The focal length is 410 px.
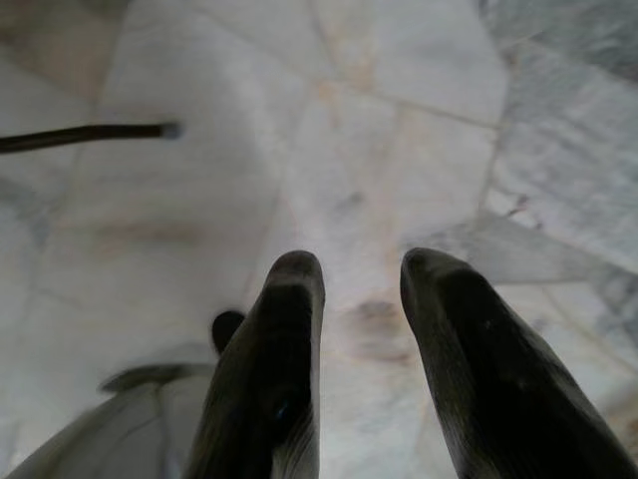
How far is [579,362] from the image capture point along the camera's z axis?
25.98 inches

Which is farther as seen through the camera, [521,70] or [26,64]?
[26,64]

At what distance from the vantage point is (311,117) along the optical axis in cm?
67.4

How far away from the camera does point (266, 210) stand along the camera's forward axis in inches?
26.12

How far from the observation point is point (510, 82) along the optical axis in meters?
0.697

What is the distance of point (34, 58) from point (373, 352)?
0.919 m

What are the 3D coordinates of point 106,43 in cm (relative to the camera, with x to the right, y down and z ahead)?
(-44.7, -40.2, 83.6)

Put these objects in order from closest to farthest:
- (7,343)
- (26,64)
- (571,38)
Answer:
(7,343) < (571,38) < (26,64)

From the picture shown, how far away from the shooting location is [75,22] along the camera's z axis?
0.856 metres

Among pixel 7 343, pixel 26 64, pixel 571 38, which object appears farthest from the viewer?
pixel 26 64

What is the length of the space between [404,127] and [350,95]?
10.6 cm

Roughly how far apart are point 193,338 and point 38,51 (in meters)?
0.718

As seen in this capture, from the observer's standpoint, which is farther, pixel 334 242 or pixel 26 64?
pixel 26 64

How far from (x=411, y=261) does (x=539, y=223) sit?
2.201 ft

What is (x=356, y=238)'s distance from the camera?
663 mm

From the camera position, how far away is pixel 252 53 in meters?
0.693

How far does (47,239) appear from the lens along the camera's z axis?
651 mm

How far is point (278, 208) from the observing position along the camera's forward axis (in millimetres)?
664

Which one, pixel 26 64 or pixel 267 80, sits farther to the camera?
pixel 26 64

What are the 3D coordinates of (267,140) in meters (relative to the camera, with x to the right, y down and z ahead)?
(-0.086, -0.159, 0.672)

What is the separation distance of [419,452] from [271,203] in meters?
0.469

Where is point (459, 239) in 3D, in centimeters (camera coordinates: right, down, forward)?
(23.3, 0.6, 66.8)

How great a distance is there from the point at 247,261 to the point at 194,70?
0.367 m
